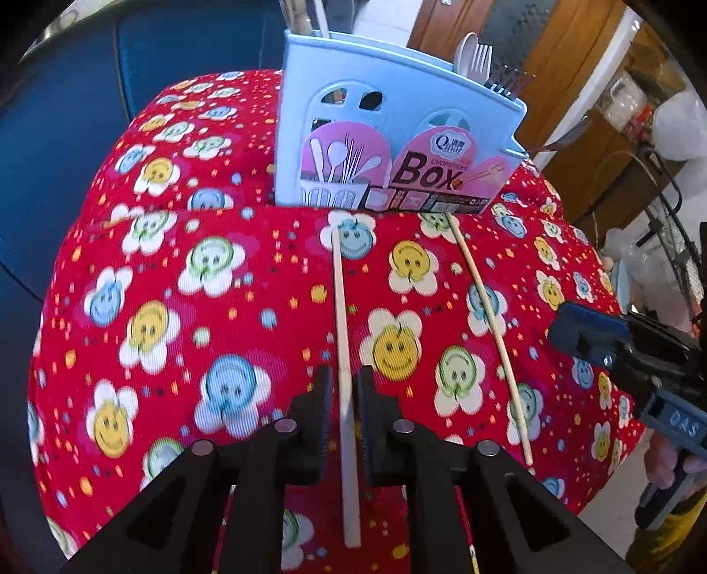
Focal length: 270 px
the pale wooden chopstick @ column 340, row 309 depth value	14.4 centimeters
nearer the camera, the red smiley cloth @ column 146, row 274 or point column 432, row 466	point column 432, row 466
point column 365, row 188 behind point column 322, row 119 (depth)	4.5 centimeters
lens-to-point column 473, row 401 distance	13.6 centimeters
camera depth of point column 238, row 385	11.8 centimeters
camera-to-point column 280, row 183 distance	16.2 centimeters
